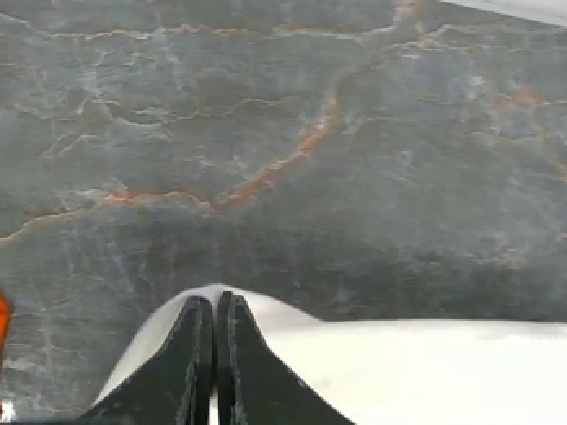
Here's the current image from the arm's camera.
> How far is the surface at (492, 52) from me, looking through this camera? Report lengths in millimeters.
about 320 mm
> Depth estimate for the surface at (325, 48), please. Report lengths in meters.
about 0.30 m
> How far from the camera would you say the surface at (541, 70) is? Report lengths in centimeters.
about 33 cm
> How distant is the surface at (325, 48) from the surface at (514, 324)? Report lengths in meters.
about 0.15 m
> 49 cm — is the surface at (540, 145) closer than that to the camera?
yes
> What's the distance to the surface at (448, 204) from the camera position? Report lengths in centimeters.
about 30 cm
